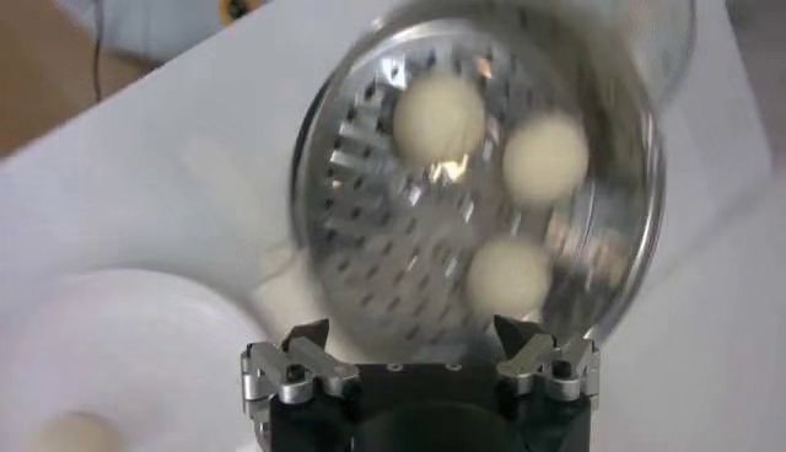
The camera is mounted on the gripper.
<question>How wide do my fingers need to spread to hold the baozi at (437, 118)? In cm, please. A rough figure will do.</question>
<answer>7 centimeters, roughly.</answer>
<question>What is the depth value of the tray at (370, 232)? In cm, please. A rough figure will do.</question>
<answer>Depth: 34 centimeters.</answer>
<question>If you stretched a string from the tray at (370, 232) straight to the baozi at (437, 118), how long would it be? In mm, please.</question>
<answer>They're about 106 millimeters apart.</answer>
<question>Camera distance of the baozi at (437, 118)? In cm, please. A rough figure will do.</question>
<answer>Close to 31 centimeters.</answer>
